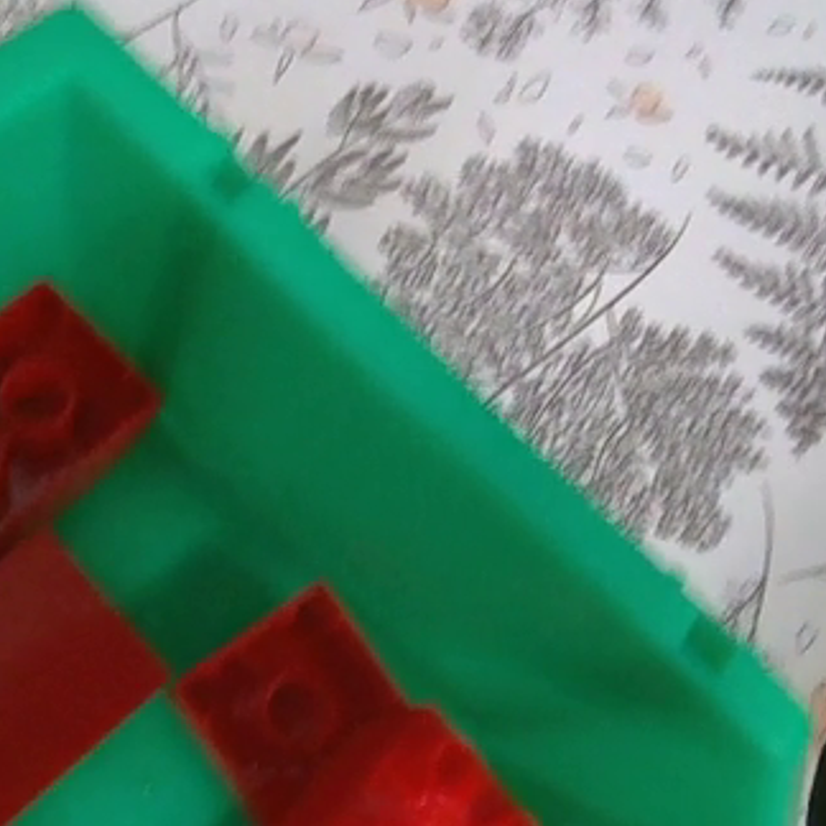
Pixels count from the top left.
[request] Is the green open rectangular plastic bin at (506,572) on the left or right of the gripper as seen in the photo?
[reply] right
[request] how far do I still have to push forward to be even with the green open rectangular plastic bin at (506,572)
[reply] ~48 mm
